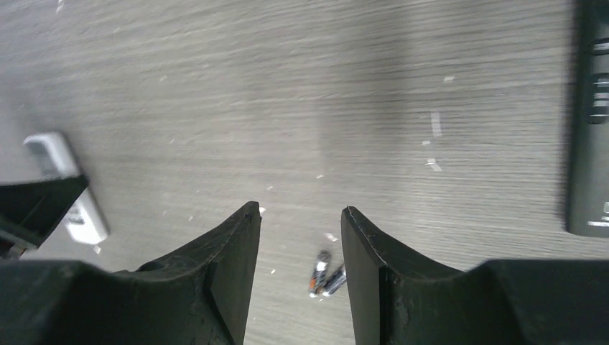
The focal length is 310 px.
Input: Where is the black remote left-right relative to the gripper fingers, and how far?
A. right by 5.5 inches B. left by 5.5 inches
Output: A.
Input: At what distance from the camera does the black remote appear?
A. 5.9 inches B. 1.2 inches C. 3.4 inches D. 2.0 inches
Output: A.
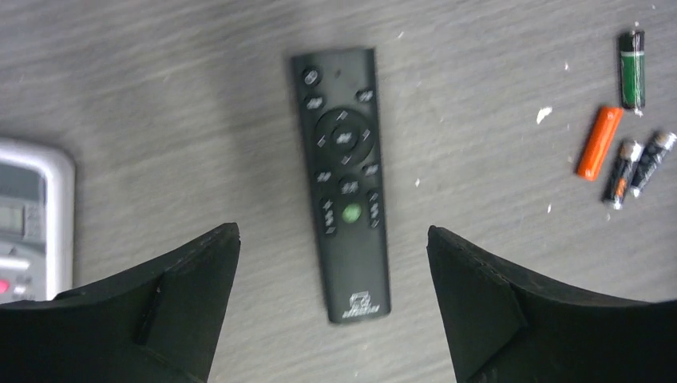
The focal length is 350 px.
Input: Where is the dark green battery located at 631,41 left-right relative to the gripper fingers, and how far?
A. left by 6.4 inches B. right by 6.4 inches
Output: B.
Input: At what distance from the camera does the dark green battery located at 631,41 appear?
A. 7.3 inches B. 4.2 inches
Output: A.
